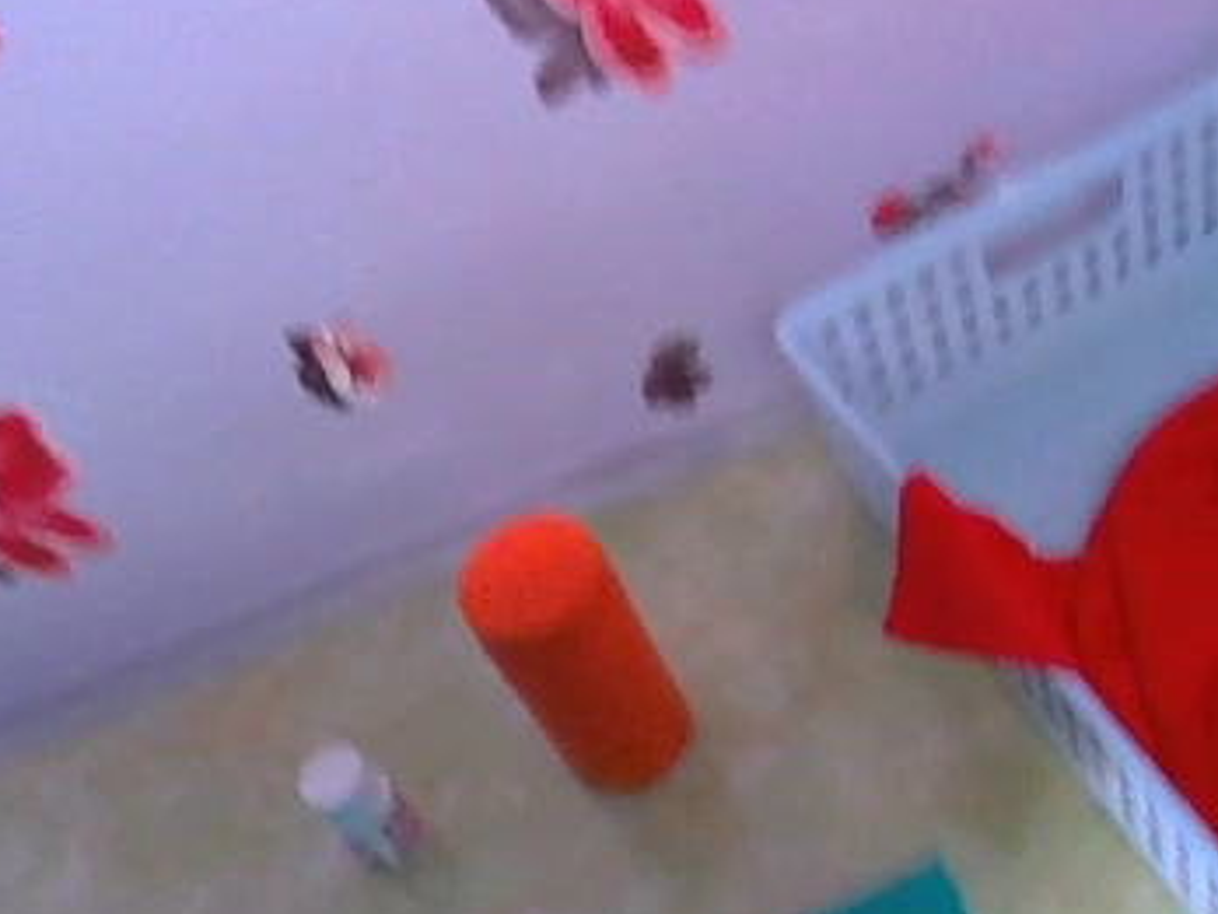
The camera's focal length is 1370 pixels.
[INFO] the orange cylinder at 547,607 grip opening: 5cm.
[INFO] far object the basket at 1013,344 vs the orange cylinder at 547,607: The basket.
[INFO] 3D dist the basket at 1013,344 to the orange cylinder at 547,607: 25cm.
